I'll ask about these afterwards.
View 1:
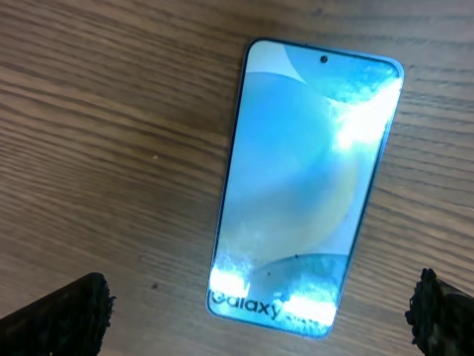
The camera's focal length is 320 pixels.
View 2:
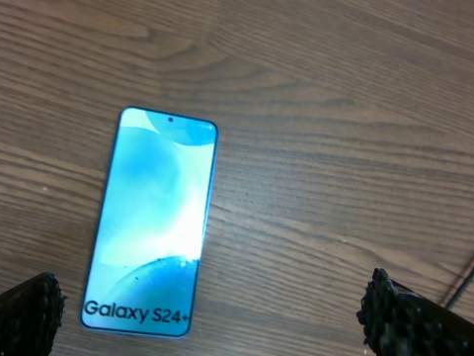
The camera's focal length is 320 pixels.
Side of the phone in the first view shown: right.
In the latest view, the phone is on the left.
